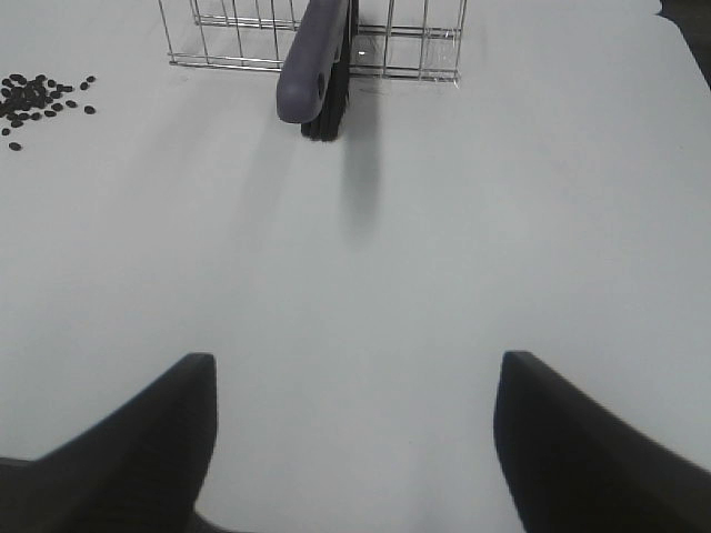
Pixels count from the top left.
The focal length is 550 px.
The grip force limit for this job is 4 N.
Query: Is the brush at x=316, y=61 farther from the camera than the spot at x=370, y=159, or is it the other way around? Answer in JSON.
Result: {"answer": "spot at x=370, y=159"}
Query: Taking the spot at x=128, y=510 as the closer one, how much farther is the spot at x=91, y=302? Answer in metres. Answer in JSON.
Result: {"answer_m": 0.318}
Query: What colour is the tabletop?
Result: White or light grey.
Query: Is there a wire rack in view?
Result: Yes, there is.
Query: I'm trying to figure out if the spot at x=678, y=292 or the spot at x=664, y=31 is closer to the camera. Which? Answer in JSON.
Result: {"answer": "spot at x=678, y=292"}
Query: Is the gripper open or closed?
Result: The gripper is open.
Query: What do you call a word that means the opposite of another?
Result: An antonym
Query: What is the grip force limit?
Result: 4 N
